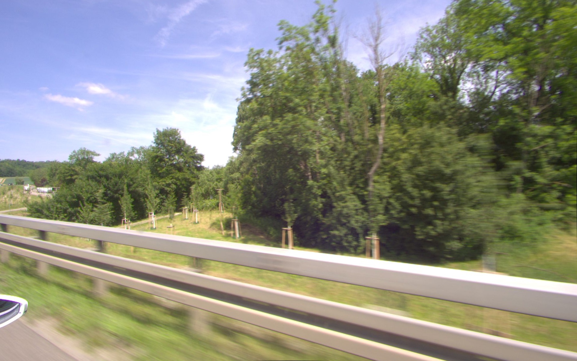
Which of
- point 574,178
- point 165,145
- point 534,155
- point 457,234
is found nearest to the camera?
point 457,234

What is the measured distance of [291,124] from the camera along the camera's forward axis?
2057 cm

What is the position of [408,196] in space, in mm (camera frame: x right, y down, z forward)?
(7549, 614, 18595)

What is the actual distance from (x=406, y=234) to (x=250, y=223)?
18.9 meters

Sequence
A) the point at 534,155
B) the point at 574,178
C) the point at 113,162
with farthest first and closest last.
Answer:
the point at 113,162 > the point at 534,155 > the point at 574,178

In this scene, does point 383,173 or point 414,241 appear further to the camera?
point 383,173

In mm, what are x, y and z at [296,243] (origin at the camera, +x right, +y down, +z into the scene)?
(884, 6243, 33494)

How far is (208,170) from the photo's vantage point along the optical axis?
206ft

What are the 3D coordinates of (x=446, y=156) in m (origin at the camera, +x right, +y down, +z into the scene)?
(8.99, -1.59, 16.83)

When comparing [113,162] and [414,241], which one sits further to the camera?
[113,162]

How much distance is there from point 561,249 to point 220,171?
203 feet

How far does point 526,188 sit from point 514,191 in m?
0.99

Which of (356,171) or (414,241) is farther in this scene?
(356,171)

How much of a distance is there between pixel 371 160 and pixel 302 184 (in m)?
13.8

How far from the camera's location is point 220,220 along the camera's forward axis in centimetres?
3459

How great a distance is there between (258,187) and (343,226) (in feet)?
55.0

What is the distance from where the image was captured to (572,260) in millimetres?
14395

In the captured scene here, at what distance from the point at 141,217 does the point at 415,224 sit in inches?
1998

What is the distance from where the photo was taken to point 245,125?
2689cm

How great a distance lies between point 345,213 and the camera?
22.3 m

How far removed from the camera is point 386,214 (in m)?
20.7

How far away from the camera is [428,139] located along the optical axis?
18.1 meters

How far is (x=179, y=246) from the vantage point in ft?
87.5
